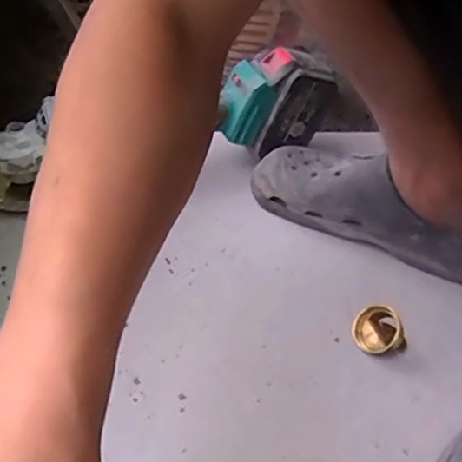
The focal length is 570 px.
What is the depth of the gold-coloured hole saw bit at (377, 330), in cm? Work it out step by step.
Edges: (351, 330), (404, 330)
Physical span ≈ 4.5 cm
Apparent span = 404 - 351 = 53 px
Distance from the camera = focal length × physical span / apparent span = 570 × 4.5 / 53 = 48.4 cm
